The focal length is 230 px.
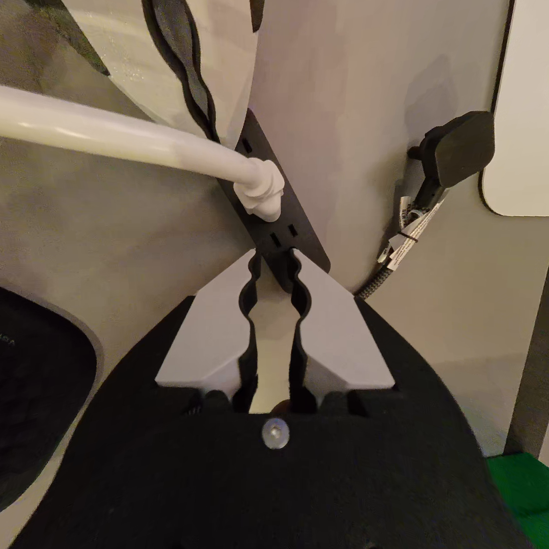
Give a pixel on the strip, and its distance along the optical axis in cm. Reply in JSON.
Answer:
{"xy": [309, 243], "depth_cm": 15.4}

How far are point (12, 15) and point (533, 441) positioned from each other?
1.814 feet

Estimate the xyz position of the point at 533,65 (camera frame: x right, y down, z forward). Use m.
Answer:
(0.186, -0.149, 0.165)

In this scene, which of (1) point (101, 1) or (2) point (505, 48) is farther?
(2) point (505, 48)

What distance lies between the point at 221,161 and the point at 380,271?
15.6 cm

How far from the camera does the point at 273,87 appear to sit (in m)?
0.153

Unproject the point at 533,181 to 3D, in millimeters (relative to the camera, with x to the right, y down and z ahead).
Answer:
(206, -74, 184)

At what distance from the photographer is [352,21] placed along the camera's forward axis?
15.0 cm

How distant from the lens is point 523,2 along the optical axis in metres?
0.155

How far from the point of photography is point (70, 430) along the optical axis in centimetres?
18.8

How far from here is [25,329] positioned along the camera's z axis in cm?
15.2

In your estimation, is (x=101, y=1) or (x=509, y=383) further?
(x=509, y=383)

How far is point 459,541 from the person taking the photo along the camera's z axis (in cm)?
3.7

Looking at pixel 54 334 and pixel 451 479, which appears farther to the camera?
pixel 54 334

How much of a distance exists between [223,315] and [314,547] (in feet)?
0.202

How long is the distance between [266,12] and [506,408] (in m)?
0.397

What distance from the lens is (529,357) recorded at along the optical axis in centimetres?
22.5

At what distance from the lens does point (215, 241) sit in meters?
0.170
